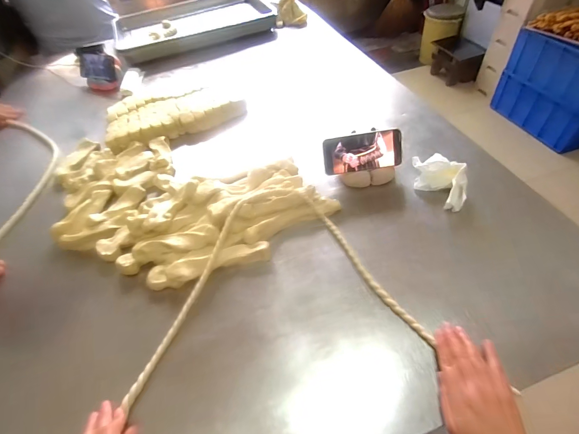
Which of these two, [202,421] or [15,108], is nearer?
[202,421]

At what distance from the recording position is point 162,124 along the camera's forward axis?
802 mm

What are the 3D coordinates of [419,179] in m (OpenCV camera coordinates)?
(0.257, -0.076, 0.640)

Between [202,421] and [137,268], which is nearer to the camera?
[202,421]

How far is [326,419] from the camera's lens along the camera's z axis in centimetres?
40.4

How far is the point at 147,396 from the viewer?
423 mm

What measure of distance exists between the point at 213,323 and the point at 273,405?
13.7 cm

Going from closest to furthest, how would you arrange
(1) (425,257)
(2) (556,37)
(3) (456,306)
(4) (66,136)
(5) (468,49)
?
(3) (456,306)
(1) (425,257)
(4) (66,136)
(2) (556,37)
(5) (468,49)

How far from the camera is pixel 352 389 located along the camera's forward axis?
0.421 metres

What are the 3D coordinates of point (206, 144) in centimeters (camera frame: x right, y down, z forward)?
(-21.3, -18.5, 82.7)

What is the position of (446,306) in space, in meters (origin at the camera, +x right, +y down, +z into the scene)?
(0.235, 0.133, 0.483)

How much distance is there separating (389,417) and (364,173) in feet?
1.369

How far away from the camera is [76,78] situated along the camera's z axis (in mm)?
1083

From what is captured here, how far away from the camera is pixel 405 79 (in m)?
2.472

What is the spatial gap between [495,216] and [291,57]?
87.1 centimetres

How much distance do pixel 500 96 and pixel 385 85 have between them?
4.780ft

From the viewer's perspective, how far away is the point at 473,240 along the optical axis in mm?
551

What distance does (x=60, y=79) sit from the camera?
1087 mm

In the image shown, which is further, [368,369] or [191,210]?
[191,210]

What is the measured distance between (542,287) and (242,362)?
18.65 inches

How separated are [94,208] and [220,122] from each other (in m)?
0.363

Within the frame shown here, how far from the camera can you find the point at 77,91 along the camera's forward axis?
1035mm

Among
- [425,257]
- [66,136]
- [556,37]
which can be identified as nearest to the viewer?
[425,257]
